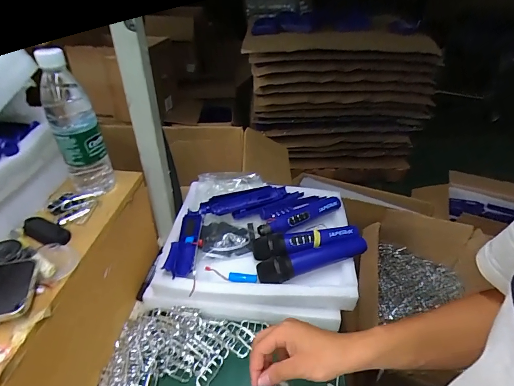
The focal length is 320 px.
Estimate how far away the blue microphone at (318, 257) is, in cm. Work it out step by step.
Opposite edges: (257, 275), (367, 246)
True span across the line of sight ≈ 20.3 cm
Span in the image = √((367 − 257)² + (275 − 246)²) = 114 px
Distance = focal length × true span / span in the image = 320 × 20.3 / 114 = 57.0 cm
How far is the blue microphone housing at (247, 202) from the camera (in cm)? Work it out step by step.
Opposite edges: (198, 209), (286, 191)
True span across the line of sight ≈ 19.7 cm
Span in the image = √((286 − 198)² + (209 − 191)²) = 90 px
Distance = focal length × true span / span in the image = 320 × 19.7 / 90 = 70.0 cm
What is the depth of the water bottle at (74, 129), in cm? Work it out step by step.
Opposite edges: (44, 48), (100, 194)
True span across the line of sight ≈ 25.0 cm
Span in the image = √((100 − 44)² + (194 − 48)²) = 156 px
Distance = focal length × true span / span in the image = 320 × 25.0 / 156 = 51.3 cm
